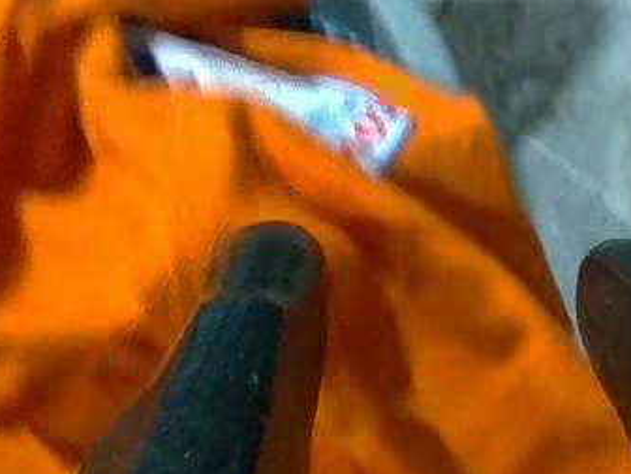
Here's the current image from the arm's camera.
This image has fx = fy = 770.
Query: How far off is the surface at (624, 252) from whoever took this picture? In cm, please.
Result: Approx. 9.8 centimetres
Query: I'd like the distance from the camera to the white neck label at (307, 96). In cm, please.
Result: Approx. 14.5 centimetres
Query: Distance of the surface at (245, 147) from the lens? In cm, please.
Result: Approx. 12.6 centimetres
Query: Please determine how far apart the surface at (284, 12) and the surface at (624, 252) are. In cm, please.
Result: Approx. 11.8 centimetres
